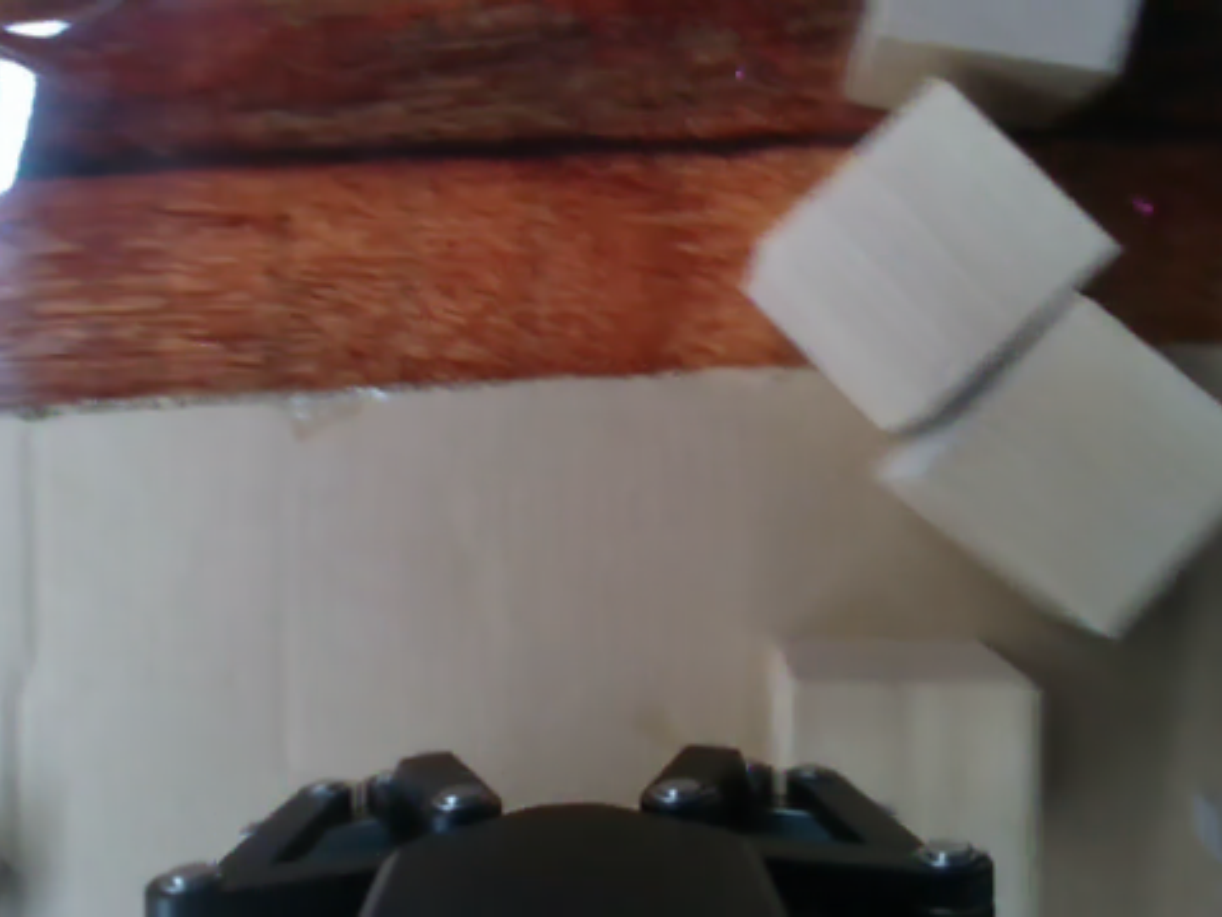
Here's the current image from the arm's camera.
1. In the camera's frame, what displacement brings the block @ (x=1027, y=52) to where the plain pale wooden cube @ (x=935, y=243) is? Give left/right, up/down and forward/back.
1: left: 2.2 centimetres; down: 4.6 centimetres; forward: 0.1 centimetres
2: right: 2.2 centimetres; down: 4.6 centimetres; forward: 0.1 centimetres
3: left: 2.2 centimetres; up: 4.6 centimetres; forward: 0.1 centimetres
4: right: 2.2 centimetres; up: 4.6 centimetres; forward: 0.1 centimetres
1
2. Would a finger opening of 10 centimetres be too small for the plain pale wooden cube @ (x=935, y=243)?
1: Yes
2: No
2
